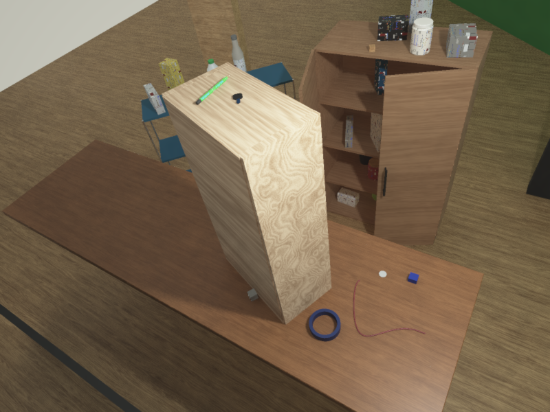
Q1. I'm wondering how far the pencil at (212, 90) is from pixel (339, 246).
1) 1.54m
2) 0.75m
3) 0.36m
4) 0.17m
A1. 2

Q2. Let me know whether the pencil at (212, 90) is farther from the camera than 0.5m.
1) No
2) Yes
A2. 2

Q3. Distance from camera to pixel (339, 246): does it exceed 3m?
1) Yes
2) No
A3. 2

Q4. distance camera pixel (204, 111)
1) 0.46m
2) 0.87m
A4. 2

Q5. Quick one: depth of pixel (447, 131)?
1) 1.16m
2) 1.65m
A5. 2

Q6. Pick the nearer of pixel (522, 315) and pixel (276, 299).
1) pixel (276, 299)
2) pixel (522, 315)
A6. 1

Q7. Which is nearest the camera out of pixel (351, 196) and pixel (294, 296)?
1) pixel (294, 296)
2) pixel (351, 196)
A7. 1

